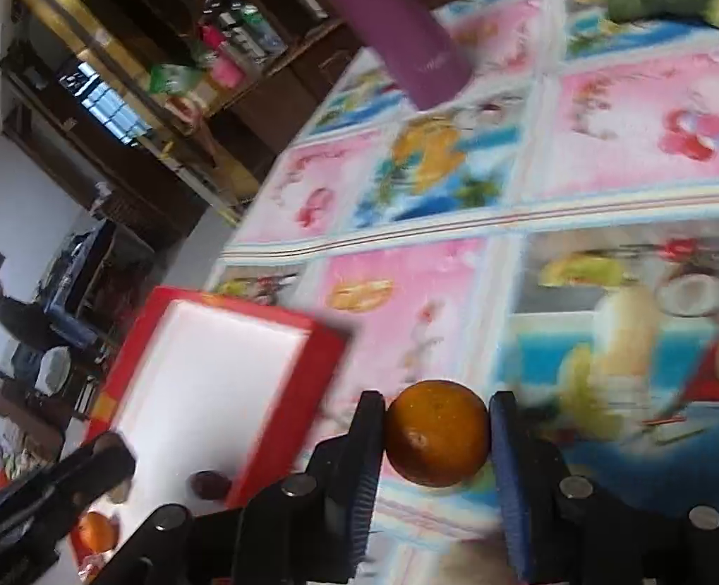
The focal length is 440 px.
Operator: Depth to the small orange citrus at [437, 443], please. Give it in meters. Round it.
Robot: 0.11 m from the camera.
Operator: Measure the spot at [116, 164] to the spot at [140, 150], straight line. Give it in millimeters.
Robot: 284 mm
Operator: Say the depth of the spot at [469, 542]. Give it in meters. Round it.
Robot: That's 0.14 m.
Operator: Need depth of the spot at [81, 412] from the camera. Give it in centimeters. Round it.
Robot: I'd say 310 cm.
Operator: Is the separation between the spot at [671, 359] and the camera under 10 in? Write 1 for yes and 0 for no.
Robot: 1
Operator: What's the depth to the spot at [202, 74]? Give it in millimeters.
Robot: I'd say 1701 mm.
